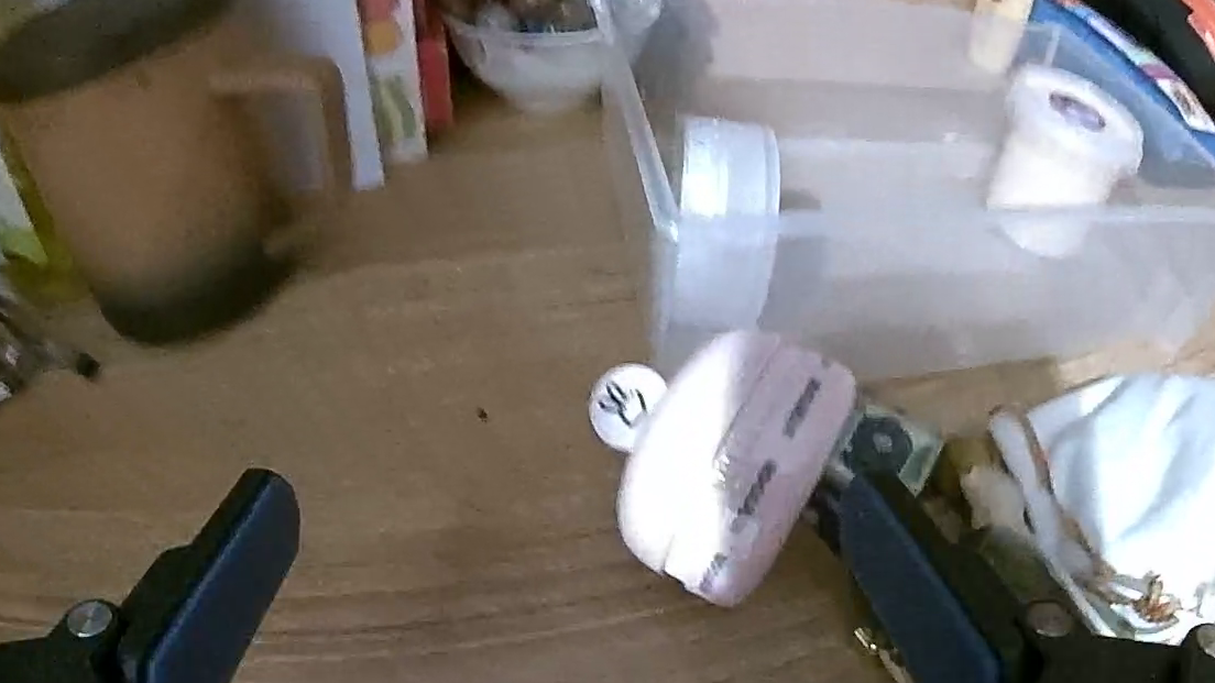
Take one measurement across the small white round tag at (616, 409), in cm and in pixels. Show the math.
Physical size: about 2.1 cm
Edges: (599, 439), (643, 365)
Size in pixels = sqrt((643 - 599)^2 + (439 - 365)^2) = 86 px
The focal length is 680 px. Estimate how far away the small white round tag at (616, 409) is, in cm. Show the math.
Depth = focal length * physical size / size in pixels = 680 * 2.1 / 86 = 16.6 cm
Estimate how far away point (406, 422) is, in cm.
19.6
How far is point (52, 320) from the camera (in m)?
0.215
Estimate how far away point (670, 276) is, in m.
0.162
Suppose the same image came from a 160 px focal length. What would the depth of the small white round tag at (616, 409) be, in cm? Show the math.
Depth = focal length * physical size / size in pixels = 160 * 2.1 / 86 = 3.9 cm
